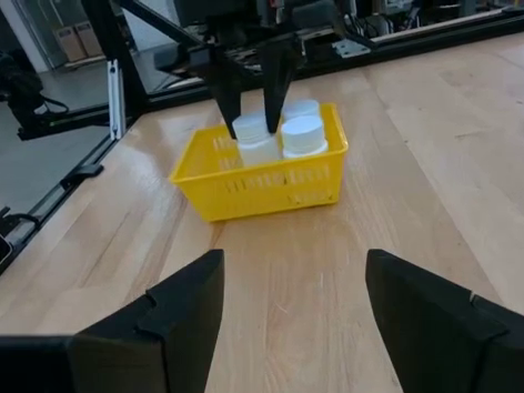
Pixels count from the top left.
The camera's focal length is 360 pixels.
Input: What is the depth value of the basket near (269, 183)?
Output: 0.308 m
